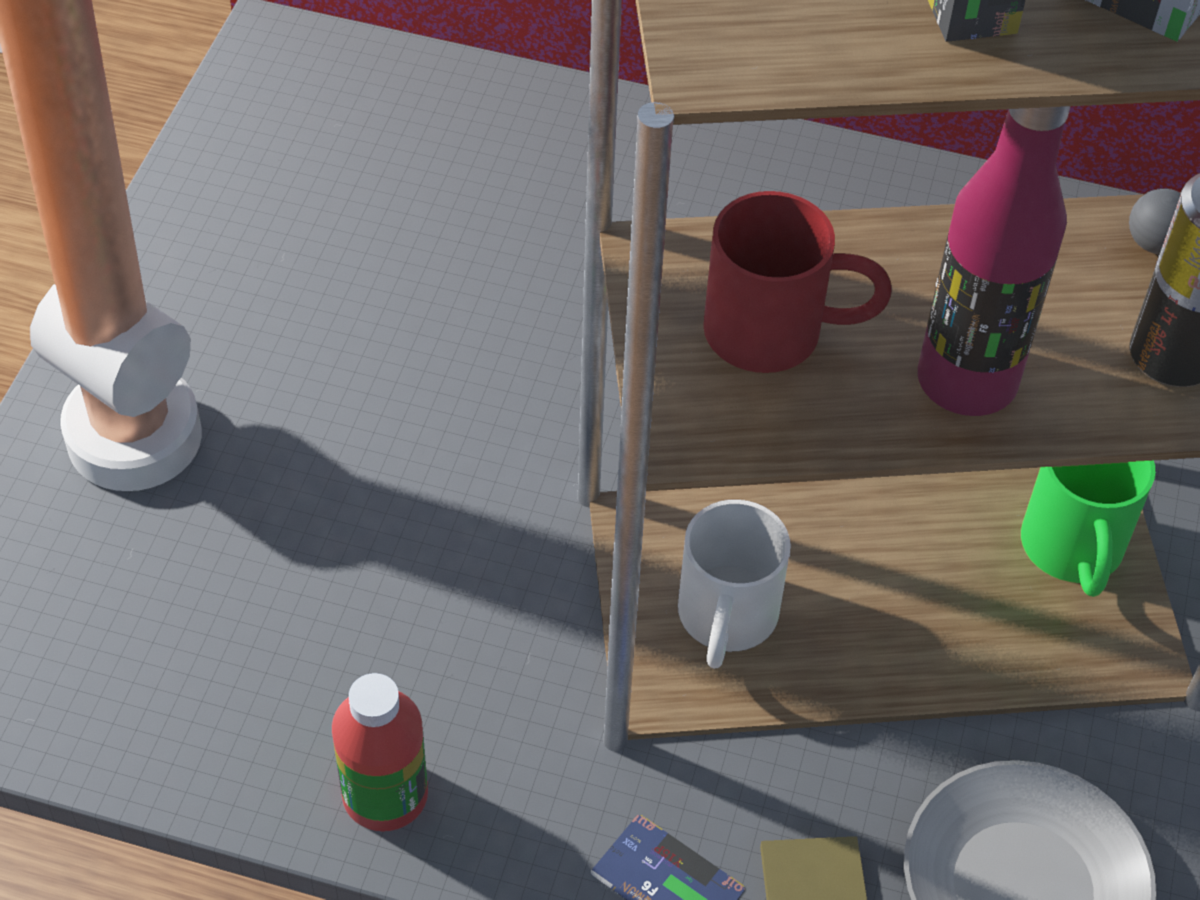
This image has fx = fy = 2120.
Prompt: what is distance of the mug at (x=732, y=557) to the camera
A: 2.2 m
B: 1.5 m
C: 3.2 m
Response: B: 1.5 m

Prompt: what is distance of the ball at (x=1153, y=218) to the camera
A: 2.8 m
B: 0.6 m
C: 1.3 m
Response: C: 1.3 m

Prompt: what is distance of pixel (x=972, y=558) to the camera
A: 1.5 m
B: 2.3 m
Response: A: 1.5 m

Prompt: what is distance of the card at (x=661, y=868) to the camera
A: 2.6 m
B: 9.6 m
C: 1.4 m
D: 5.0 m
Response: C: 1.4 m

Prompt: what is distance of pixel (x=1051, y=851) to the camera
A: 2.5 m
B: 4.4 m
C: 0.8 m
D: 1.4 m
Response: D: 1.4 m

